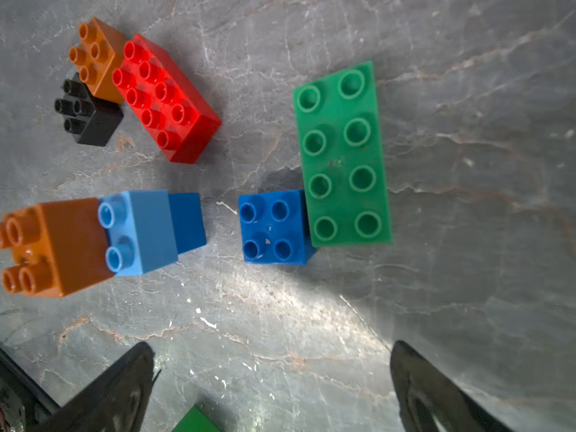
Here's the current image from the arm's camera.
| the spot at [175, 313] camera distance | 16.7 cm |
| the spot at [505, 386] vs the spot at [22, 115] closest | The spot at [505, 386] |
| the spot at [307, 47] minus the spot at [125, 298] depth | -6.9 cm |
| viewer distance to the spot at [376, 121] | 9.1 cm |
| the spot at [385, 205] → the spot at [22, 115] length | 33.0 cm |
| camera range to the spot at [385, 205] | 9.2 cm |
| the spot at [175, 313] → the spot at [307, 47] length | 17.4 cm |
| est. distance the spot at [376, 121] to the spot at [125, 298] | 21.0 cm |
